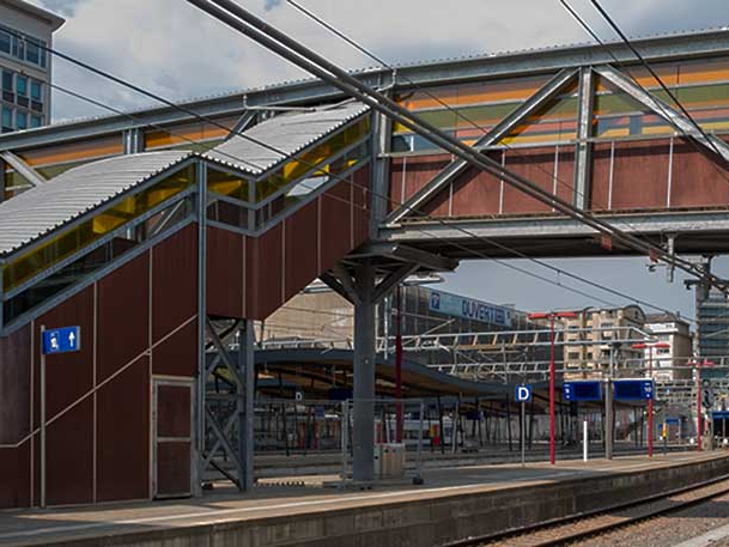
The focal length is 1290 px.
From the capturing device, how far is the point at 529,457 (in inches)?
2289

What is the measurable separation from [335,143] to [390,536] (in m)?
10.2

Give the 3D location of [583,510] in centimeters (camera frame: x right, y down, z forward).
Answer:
(536, 581, 3134)

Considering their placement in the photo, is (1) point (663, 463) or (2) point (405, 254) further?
(1) point (663, 463)

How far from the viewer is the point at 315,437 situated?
6390 centimetres

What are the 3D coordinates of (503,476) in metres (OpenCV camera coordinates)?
(3.50, 5.14, 32.42)

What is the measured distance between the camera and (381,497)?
23843mm

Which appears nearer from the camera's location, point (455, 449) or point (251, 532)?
point (251, 532)

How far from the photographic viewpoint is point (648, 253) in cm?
2675

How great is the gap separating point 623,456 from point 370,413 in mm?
32616

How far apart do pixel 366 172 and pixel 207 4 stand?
762 inches

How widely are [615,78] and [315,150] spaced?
6629 mm

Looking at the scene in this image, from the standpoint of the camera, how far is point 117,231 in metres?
22.4

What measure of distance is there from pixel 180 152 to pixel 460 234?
6.97 metres

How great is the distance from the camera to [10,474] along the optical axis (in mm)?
20190

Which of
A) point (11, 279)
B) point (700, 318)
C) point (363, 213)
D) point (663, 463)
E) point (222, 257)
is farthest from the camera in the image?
point (700, 318)

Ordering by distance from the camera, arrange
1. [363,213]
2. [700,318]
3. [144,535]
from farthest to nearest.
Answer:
[700,318] > [363,213] > [144,535]

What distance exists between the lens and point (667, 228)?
26.9 meters

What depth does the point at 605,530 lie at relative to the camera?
1008 inches

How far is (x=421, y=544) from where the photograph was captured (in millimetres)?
22677

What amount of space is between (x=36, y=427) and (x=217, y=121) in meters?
13.6

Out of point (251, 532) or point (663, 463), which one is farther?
point (663, 463)

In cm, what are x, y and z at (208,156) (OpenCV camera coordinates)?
(-321, -243, 2709)
